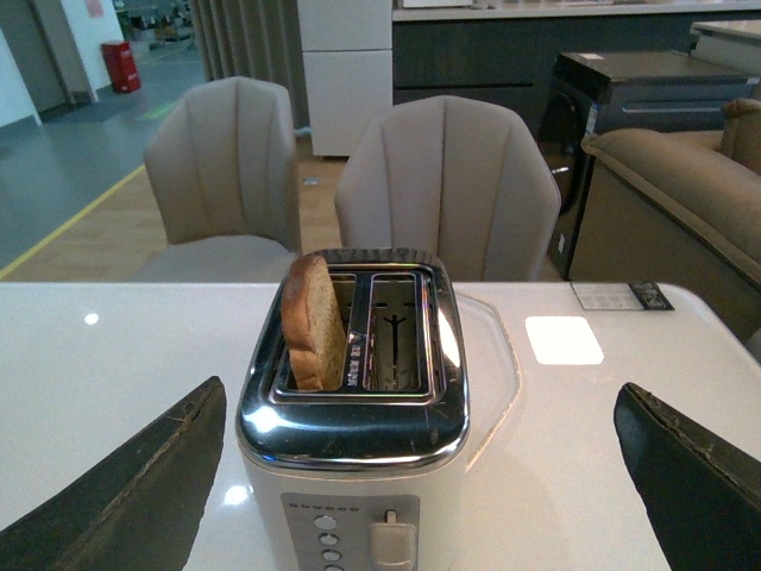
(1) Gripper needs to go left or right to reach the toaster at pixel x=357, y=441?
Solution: left
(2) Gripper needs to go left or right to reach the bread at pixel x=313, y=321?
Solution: left
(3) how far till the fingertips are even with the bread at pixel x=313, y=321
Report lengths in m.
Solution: 0.198 meters
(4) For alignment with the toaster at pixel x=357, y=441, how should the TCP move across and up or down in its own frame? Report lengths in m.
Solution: left by 0.022 meters / down by 0.145 meters
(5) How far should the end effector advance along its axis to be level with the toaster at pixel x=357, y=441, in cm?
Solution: 11.9 centimeters
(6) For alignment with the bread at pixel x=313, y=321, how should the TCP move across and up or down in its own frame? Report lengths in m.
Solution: left by 0.055 meters / down by 0.113 meters
